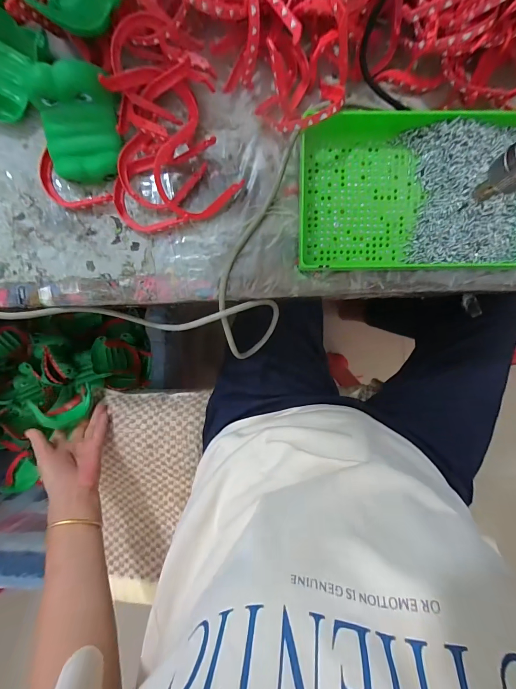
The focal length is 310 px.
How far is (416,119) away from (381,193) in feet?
0.25

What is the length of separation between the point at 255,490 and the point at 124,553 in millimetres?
354

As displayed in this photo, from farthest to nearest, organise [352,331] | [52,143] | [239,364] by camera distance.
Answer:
[352,331]
[239,364]
[52,143]

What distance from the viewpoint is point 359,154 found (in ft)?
1.07

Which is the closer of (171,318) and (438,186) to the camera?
(438,186)

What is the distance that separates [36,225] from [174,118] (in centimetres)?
18.6

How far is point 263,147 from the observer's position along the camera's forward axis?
0.34 metres

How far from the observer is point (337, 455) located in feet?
1.08

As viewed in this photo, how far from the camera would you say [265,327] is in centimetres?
43.5

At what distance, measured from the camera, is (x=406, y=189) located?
12.97 inches

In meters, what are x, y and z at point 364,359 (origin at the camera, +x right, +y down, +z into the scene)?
(0.359, 0.052, 1.052)

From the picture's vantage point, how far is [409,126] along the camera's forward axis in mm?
319

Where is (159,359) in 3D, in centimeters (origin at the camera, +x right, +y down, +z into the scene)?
(-19.6, 3.0, 61.8)

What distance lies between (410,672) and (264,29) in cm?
50.6

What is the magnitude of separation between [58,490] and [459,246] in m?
0.55

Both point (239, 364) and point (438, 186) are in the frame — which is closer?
point (438, 186)

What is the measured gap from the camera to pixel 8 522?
78.6 centimetres

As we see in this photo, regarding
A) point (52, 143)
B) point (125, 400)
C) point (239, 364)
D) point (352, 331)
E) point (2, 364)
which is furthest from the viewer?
point (352, 331)

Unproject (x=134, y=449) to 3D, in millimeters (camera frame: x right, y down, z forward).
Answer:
(-202, 171, 508)

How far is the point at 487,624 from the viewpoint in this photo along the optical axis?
16.3 cm

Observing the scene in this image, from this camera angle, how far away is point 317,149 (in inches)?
12.89

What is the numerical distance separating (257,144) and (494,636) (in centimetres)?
42.2
